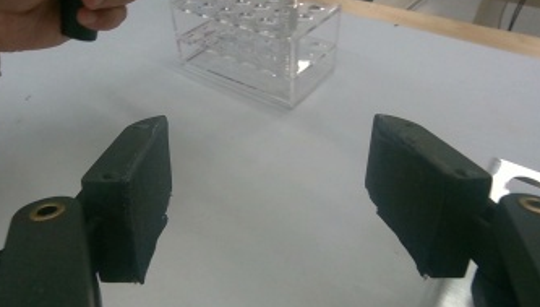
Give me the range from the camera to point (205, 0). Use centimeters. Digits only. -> 35.5
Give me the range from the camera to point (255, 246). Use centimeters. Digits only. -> 23.3
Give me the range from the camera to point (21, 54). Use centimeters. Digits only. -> 42.3
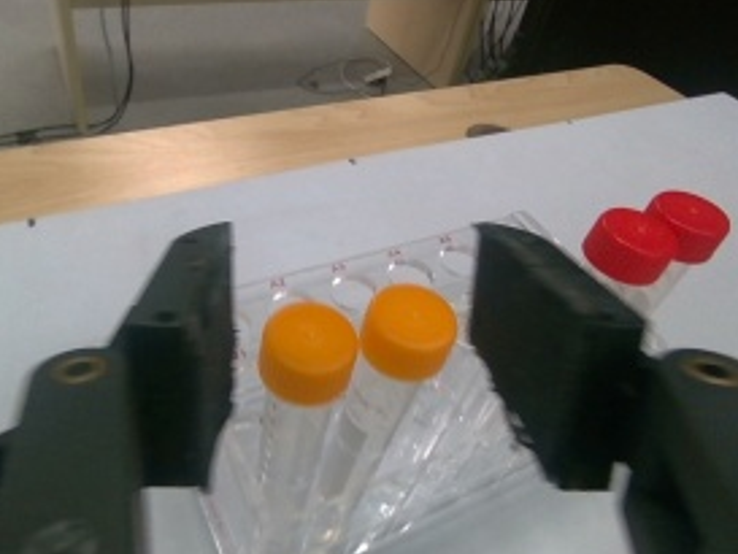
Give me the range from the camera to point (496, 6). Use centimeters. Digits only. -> 178.5
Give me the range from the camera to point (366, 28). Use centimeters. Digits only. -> 233.0
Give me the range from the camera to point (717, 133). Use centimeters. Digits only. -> 51.7
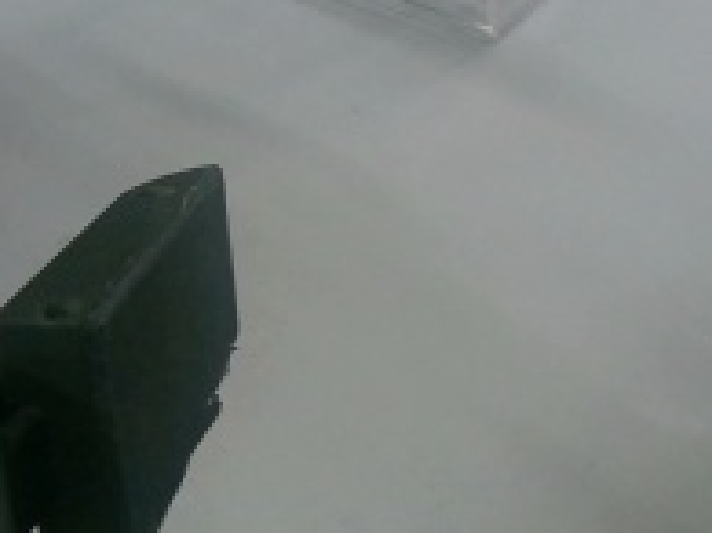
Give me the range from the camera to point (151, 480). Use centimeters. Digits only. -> 8.0
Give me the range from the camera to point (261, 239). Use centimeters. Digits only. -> 26.8
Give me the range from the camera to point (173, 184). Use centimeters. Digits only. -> 9.8
